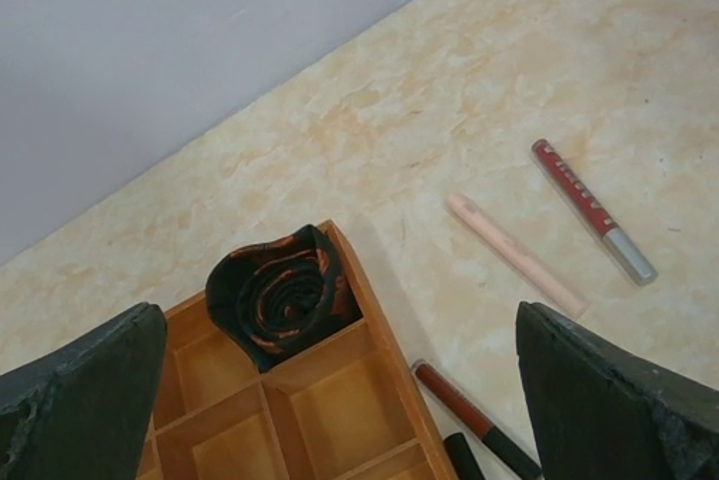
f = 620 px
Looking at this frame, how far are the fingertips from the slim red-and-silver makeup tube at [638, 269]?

0.306 metres

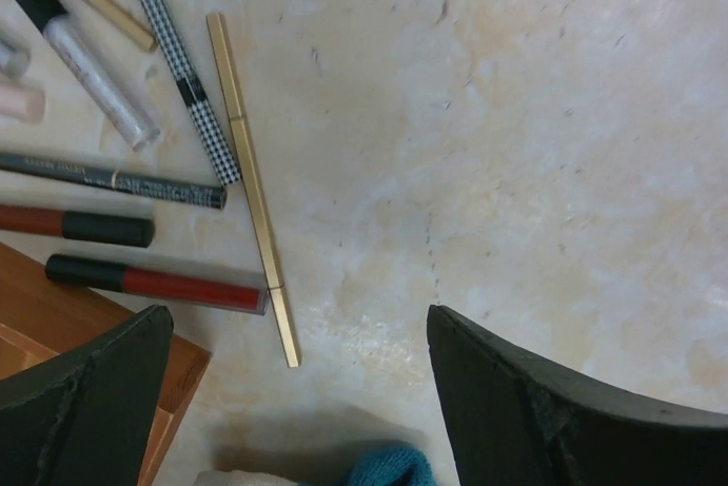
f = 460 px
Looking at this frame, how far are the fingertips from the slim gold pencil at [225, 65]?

0.103 metres

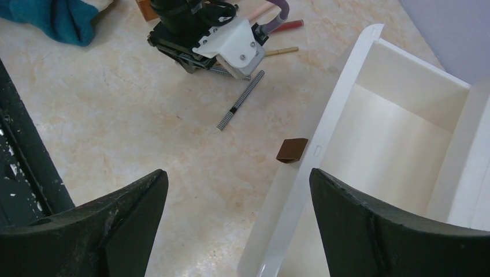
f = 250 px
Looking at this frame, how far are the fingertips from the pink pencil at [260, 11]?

0.401 metres

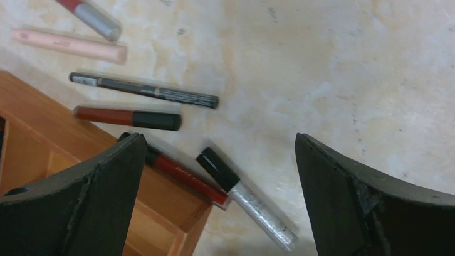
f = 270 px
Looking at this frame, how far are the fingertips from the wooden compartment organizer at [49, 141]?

0.136 metres

